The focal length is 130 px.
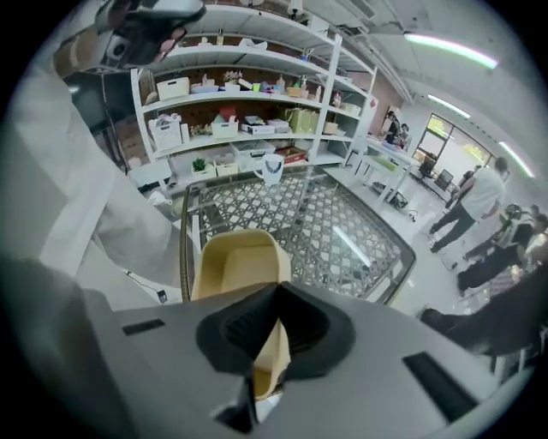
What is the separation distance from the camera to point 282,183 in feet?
1.653

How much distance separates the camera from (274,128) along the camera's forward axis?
1.260 m

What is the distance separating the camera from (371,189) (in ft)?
6.417

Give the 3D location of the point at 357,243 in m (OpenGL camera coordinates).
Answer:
(0.231, -0.075, -0.339)

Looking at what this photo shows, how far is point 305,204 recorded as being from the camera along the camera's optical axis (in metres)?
0.432

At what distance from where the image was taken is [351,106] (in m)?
1.477

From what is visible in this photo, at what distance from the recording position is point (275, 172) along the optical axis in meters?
0.431

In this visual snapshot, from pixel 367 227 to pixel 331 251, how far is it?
0.592ft

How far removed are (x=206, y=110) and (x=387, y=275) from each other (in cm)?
212.1

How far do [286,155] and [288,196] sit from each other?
1.571 metres

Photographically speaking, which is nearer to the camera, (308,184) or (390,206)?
(308,184)

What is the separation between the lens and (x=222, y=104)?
1.244 metres

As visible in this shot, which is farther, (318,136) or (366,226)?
(318,136)

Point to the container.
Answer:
[240, 266]

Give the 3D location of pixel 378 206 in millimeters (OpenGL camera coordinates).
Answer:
(1237, 140, -1370)

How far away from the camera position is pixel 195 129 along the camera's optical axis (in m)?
1.107

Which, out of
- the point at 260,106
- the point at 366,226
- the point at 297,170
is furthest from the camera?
the point at 260,106

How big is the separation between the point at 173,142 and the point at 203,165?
1.637 feet
